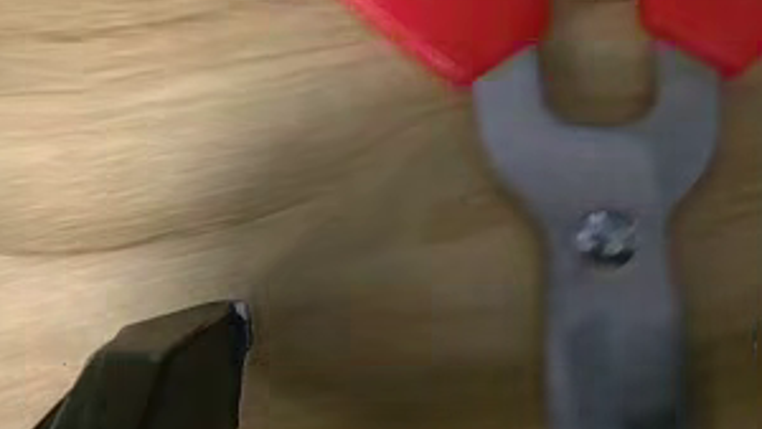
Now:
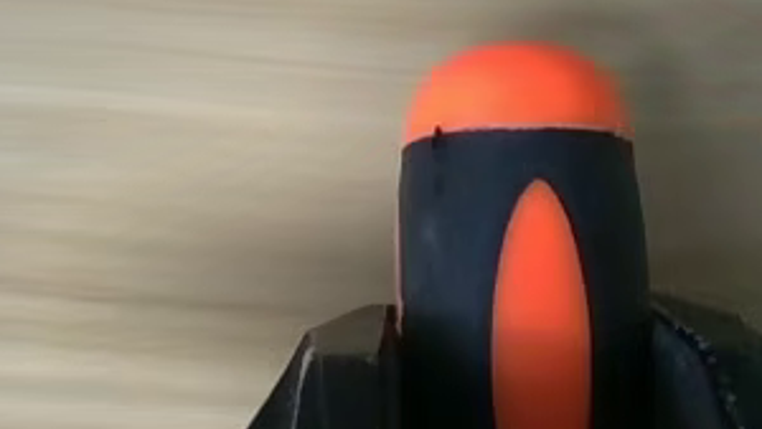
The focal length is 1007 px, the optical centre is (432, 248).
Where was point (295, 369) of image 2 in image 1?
on the gripper
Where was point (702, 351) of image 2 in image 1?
on the gripper
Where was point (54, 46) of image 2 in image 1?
out of view
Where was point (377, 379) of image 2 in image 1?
on the gripper
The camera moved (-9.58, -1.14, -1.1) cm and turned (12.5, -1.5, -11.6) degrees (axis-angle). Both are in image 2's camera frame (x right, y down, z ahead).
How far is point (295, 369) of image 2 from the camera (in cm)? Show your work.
In image 1: it moves with the camera, so can't triangulate
Depth ≈ 8.6 cm
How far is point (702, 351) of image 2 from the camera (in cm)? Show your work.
In image 1: it moves with the camera, so can't triangulate
Depth ≈ 8.2 cm
